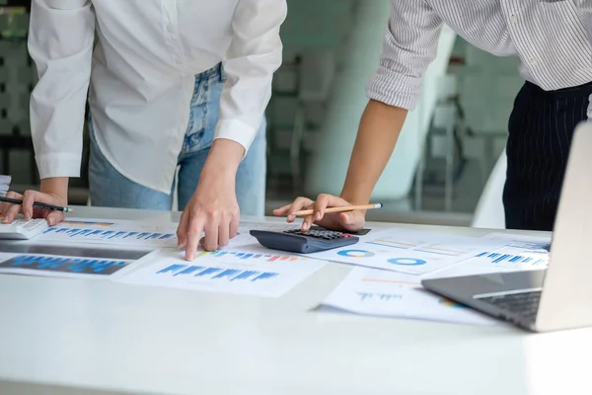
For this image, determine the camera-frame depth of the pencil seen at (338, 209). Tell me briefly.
About 1.77 m.
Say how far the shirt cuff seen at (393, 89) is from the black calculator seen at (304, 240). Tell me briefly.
Roughly 0.50 m.
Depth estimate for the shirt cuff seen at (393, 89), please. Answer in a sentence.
The shirt cuff seen at (393, 89) sits about 2.03 m away.
